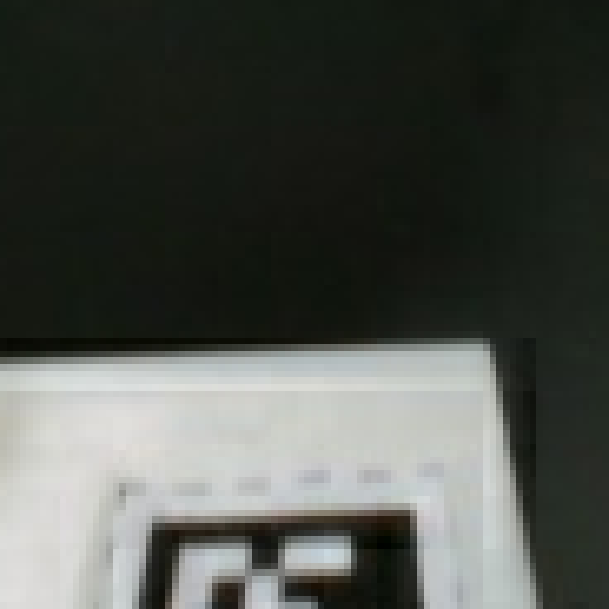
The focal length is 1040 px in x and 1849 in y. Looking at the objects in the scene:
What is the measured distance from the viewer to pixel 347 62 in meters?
0.111

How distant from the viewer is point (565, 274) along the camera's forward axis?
11.3 cm

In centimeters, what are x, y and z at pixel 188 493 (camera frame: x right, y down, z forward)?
(-0.9, 0.8, 8.1)

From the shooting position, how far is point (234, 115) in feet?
0.368

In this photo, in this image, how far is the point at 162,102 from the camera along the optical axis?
0.112 m

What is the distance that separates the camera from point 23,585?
0.076 m

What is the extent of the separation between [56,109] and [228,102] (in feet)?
0.059

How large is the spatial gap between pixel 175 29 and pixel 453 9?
0.029 m

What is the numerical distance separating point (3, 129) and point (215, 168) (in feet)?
0.073

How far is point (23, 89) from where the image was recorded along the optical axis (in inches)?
4.44

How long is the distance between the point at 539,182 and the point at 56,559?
5.8 centimetres

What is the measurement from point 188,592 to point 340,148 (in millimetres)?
45

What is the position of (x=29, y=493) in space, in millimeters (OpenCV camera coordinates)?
(-21, 8, 82)

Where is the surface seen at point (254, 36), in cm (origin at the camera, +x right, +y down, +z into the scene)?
(-0.5, -1.6, 11.1)

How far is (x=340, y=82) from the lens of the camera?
11.1cm

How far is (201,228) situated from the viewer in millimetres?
114

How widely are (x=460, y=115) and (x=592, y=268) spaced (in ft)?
0.058

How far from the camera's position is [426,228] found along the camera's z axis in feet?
0.371
